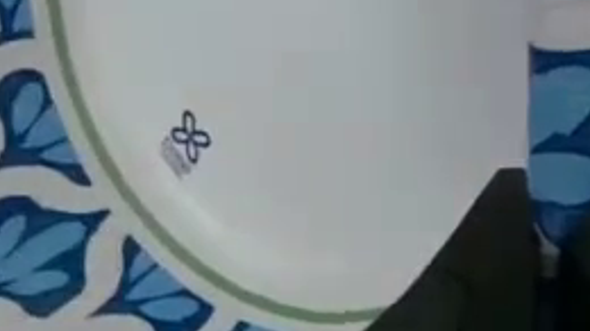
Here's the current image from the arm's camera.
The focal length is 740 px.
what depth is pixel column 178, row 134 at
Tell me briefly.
From the lens, pixel column 178, row 134 is about 16.9 centimeters away.
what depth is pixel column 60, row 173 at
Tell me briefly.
From the lens, pixel column 60, row 173 is about 17.1 centimeters away.
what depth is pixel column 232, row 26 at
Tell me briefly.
From the lens, pixel column 232, row 26 is about 16.0 centimeters away.
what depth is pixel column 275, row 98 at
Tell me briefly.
From the lens, pixel column 275, row 98 is about 15.9 centimeters away.
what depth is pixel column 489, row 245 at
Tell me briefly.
From the lens, pixel column 489, row 245 is about 7.8 centimeters away.
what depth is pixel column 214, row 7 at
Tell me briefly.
From the lens, pixel column 214, row 7 is about 16.1 centimeters away.
